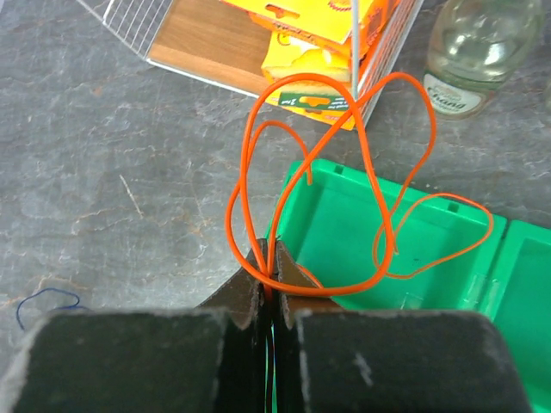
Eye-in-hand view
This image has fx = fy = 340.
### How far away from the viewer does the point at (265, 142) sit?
14.9 in, roughly.

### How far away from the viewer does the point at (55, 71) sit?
19.5 in, roughly.

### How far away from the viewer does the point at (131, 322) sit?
1.3 in, roughly.

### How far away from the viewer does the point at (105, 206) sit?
17.0 in, roughly.

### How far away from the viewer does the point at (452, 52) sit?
9.2 in, roughly.

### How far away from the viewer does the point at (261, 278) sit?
3.8 in, roughly.

